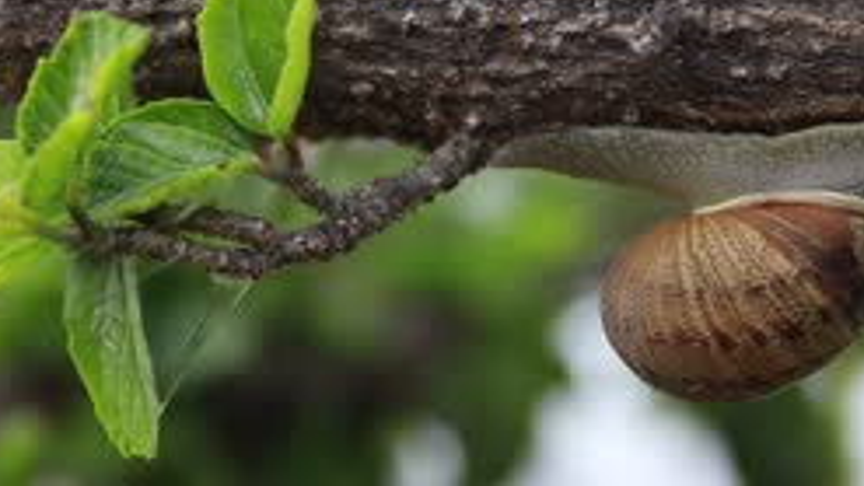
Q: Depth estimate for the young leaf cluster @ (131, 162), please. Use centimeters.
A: Approx. 34.7 centimeters.
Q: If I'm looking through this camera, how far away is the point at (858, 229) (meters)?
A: Approx. 0.364 meters.
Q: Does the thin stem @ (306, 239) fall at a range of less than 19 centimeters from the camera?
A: No.
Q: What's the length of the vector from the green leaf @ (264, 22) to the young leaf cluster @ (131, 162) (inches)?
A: Approx. 0.7 inches.
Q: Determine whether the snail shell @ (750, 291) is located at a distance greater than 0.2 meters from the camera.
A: Yes.
